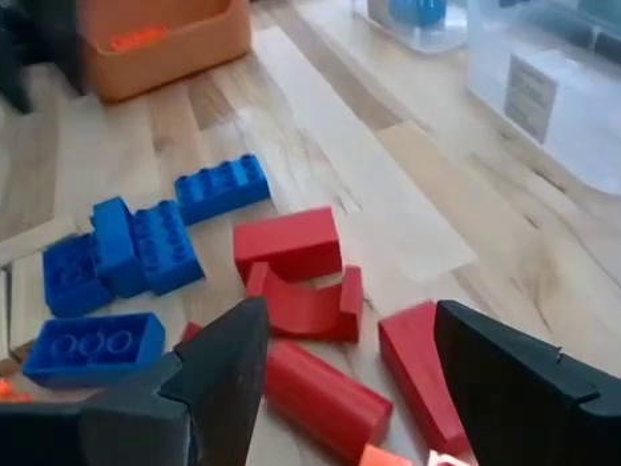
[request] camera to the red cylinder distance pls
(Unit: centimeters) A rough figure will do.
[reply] 18 cm
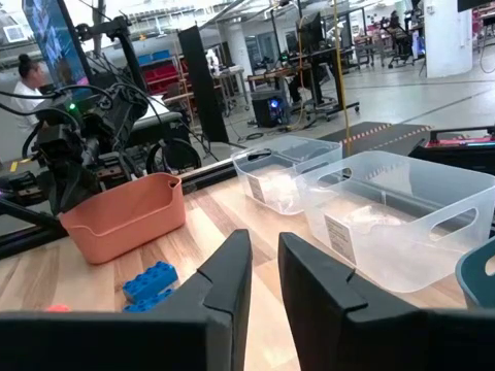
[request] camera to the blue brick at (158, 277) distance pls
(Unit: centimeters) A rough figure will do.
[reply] 43 cm
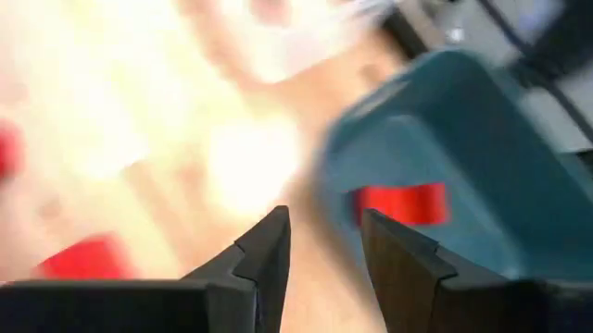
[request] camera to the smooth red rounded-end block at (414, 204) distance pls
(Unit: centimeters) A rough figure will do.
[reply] 22 cm
